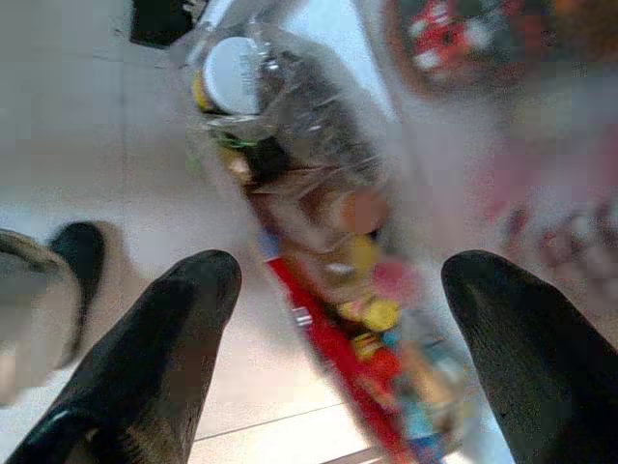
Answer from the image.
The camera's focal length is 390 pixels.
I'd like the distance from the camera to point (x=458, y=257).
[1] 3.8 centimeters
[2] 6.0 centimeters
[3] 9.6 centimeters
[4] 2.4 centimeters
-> 3
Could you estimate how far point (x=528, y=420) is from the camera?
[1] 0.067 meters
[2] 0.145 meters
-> 1
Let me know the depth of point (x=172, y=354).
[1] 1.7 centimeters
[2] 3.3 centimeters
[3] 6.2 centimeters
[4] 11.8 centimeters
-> 3
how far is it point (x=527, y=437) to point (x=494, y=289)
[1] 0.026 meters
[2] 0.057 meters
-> 1
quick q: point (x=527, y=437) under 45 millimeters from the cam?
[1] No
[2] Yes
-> 1
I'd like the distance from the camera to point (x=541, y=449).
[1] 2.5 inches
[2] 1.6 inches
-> 1
